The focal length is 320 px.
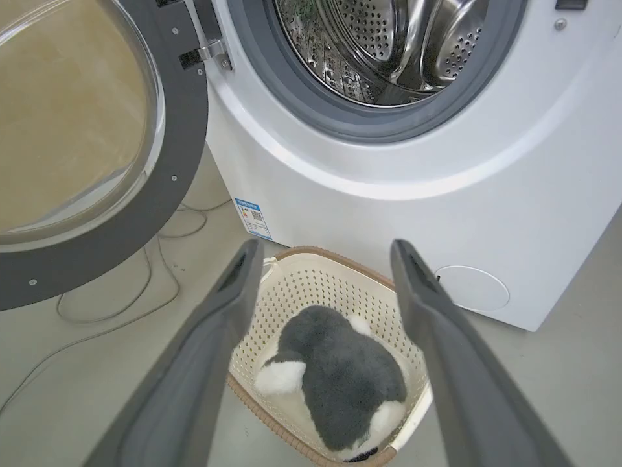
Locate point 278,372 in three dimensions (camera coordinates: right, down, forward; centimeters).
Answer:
(-4.6, 19.6, 45.1)

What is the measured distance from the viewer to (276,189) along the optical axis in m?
0.585

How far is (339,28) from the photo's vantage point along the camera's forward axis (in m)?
0.674

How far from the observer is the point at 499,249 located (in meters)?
0.414

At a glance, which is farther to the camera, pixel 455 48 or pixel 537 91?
pixel 455 48

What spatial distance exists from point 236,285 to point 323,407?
1.206ft

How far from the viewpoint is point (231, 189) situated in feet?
2.187

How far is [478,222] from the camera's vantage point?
1.321 ft

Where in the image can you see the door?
[102,214]

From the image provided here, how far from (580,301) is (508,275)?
237 mm

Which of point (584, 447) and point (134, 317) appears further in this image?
point (134, 317)

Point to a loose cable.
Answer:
[110, 316]

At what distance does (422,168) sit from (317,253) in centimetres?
21.2

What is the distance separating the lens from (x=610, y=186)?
291mm

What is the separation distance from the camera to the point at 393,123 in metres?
0.392

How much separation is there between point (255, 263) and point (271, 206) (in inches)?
21.20

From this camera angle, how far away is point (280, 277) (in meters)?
0.544

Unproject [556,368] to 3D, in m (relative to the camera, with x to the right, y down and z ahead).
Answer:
(0.382, 0.210, 0.476)

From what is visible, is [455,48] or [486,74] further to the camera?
[455,48]
